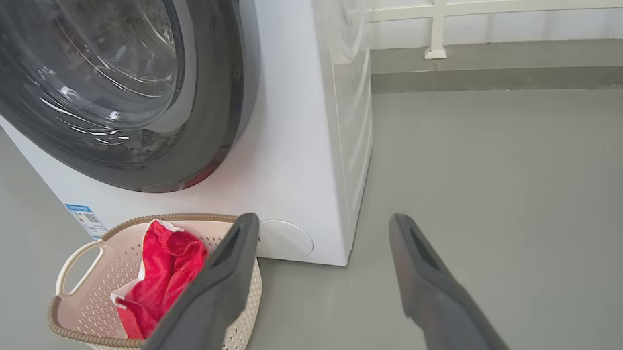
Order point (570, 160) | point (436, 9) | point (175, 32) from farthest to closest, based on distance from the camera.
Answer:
1. point (436, 9)
2. point (570, 160)
3. point (175, 32)

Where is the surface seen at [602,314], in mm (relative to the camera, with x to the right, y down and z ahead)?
(423, 202, 446)

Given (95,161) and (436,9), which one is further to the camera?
(436,9)

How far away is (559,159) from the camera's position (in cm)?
76.0

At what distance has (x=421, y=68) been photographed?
3.782 ft

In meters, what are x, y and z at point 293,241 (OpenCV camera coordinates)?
(-0.031, 0.117, 0.574)

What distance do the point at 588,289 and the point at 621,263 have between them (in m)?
0.09

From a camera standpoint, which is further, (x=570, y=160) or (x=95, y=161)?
(x=570, y=160)

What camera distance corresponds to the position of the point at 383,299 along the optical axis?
1.761 feet

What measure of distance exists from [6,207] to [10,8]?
0.86 meters

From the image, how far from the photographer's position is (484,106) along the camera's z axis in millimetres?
1040

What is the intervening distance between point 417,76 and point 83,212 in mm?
1053

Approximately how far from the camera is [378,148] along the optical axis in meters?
0.92

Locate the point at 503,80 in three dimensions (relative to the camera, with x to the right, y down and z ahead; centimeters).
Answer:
(63.0, -31.0, 108.4)

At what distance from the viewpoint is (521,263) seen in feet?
1.79

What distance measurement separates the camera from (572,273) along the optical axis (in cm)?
51.0

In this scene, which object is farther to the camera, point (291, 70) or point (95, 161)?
point (95, 161)

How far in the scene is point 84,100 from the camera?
530mm

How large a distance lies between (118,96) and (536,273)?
0.72 m

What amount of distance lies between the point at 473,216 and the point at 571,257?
17.6cm

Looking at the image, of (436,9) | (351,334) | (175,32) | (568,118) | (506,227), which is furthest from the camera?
(436,9)

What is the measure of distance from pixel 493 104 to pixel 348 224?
0.75 meters

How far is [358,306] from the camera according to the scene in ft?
1.75
